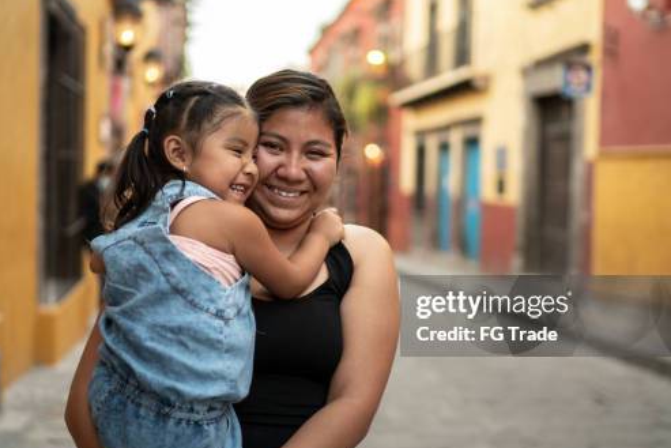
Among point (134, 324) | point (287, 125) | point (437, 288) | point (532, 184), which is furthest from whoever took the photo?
point (532, 184)

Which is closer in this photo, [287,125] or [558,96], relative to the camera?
[287,125]

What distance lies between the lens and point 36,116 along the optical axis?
694cm

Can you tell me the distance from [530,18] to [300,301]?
12712 millimetres

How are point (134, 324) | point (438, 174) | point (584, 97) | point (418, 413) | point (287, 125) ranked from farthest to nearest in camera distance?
1. point (438, 174)
2. point (584, 97)
3. point (418, 413)
4. point (287, 125)
5. point (134, 324)

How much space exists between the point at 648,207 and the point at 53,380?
6435mm

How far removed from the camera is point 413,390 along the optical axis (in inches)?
262

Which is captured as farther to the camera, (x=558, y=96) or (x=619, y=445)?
(x=558, y=96)

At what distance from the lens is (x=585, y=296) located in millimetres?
10297

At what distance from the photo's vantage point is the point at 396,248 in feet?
75.9

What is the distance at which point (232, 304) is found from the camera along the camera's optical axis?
162 cm

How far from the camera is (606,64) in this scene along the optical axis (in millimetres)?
11050

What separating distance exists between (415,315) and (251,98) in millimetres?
1502

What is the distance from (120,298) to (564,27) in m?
11.6

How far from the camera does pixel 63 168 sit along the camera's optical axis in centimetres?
841

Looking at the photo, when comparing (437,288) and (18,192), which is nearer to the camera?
(437,288)

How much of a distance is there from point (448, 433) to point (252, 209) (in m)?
3.66

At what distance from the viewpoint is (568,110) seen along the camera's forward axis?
1310cm

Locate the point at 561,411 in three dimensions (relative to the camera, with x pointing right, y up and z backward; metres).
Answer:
(1.43, -1.19, -5.93)

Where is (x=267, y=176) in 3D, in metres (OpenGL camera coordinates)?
(-0.14, 0.10, -1.90)

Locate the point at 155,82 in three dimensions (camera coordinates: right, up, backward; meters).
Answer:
(-2.85, 2.25, -14.78)

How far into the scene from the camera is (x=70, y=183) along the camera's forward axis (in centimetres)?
852

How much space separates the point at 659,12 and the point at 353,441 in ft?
29.1
